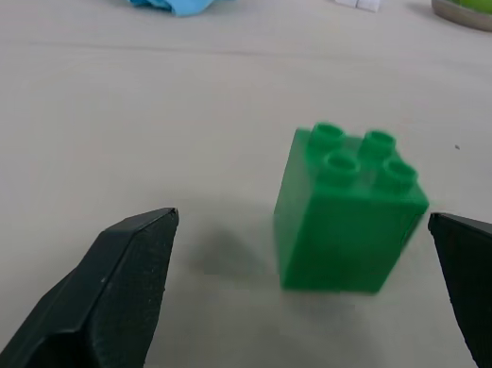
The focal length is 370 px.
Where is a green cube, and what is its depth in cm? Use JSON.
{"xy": [348, 210], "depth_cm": 9.6}
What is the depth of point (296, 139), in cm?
11.0
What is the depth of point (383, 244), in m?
0.10
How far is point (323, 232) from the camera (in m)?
0.10
